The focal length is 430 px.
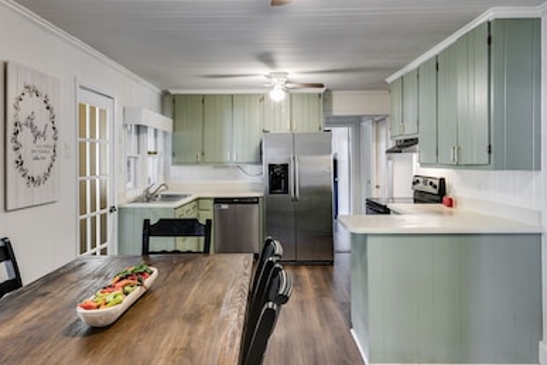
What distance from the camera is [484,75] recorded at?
284cm

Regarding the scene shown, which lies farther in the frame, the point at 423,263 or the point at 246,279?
the point at 423,263

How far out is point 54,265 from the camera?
296 centimetres

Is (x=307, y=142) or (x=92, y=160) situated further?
(x=307, y=142)

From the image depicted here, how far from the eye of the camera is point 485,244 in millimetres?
2778

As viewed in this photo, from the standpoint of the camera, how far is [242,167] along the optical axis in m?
5.93

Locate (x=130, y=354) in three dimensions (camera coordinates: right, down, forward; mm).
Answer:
(-413, 492, 1247)

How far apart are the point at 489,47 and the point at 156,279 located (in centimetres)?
250

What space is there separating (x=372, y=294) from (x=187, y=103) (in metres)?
3.80

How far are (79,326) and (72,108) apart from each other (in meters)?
2.21

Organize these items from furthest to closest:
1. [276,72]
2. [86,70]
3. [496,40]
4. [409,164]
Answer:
[409,164], [276,72], [86,70], [496,40]

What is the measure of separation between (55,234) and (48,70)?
114cm

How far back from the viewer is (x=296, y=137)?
534 cm

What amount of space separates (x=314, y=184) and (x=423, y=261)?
2684 millimetres

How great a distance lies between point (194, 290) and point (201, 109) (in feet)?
13.4

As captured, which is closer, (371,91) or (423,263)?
(423,263)

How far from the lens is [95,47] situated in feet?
11.2

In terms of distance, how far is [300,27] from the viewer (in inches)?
116

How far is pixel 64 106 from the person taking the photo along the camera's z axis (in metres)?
3.06

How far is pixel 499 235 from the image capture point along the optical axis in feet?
9.12

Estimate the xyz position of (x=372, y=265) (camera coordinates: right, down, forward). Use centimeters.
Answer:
(63, 52, 277)

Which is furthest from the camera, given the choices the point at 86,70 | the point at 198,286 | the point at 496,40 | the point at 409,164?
the point at 409,164

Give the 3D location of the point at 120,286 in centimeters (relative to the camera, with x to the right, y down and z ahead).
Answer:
(-60, 41, 169)
